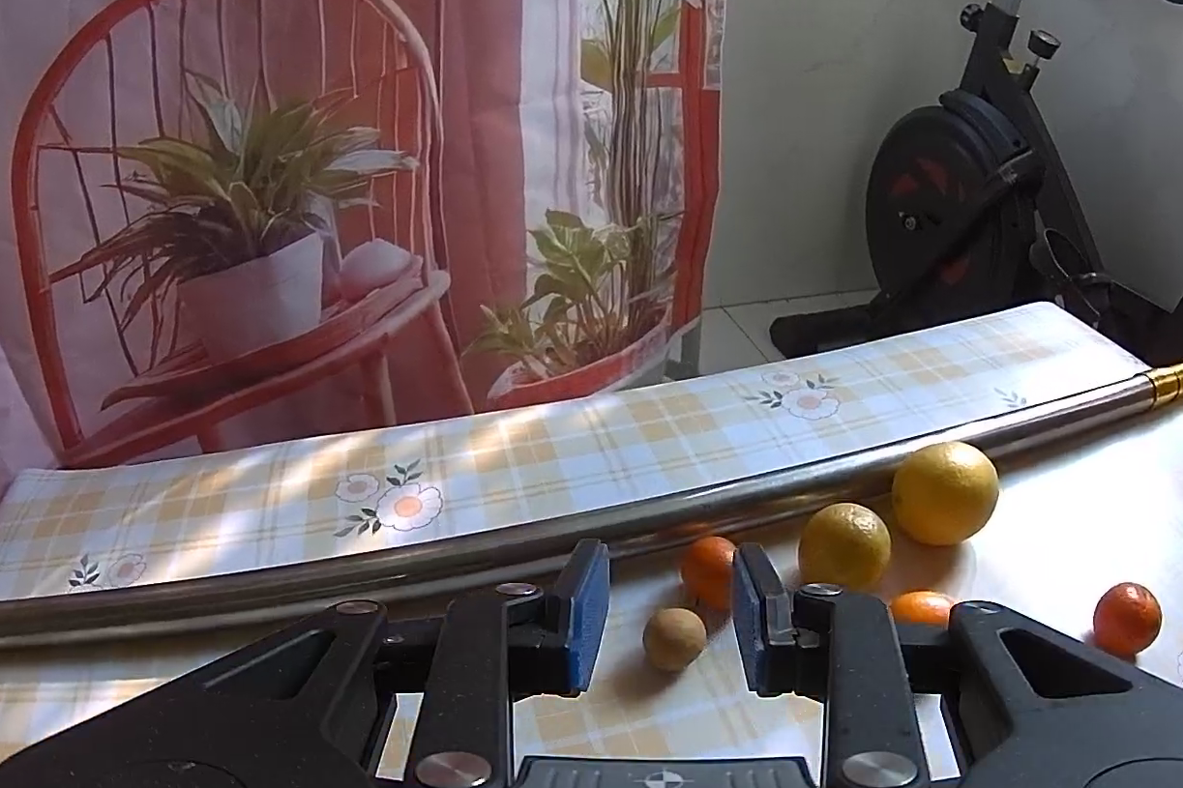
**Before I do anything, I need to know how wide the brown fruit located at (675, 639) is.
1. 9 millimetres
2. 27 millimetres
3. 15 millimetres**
2. 27 millimetres

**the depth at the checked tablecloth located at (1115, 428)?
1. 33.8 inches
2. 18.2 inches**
2. 18.2 inches

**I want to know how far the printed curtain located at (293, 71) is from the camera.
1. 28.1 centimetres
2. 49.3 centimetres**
2. 49.3 centimetres

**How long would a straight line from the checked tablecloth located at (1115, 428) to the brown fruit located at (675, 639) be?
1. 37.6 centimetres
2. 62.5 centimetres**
1. 37.6 centimetres

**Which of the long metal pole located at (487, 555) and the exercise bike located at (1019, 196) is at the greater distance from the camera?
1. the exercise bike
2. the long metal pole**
1. the exercise bike

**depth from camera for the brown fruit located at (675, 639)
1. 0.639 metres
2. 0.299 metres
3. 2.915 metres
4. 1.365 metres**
2. 0.299 metres

